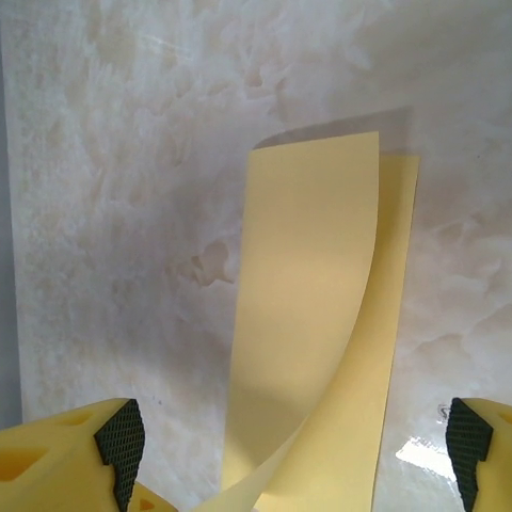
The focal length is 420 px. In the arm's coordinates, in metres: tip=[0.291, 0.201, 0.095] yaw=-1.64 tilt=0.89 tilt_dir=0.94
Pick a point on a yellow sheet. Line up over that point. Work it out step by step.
Yellow sheet: at (328, 213)
Where the gripper would land: (461, 352)
Gap right in the picture ≈ -0.063 m
Gap up in the picture ≈ 0.055 m
Picture right, in the arm's axes = (cos(yaw), sin(yaw)) = (cos(-1.64), sin(-1.64)) = (-0.069, -0.998)
Picture up, in the arm's axes = (-sin(yaw), cos(yaw)) = (0.998, -0.069)
Move = gap right × picture right + gap up × picture up = -0.063 × (-0.069, -0.998) + 0.055 × (0.998, -0.069) = (0.059, 0.059) m
New position = tip + move = (0.291, 0.201) + (0.059, 0.059) = (0.350, 0.260) m
Length of the move = √(0.059² + 0.059²) = 0.083 m
Lined up to begin with (within 0.02 m)? 0.083 ≥ 0.02, so no
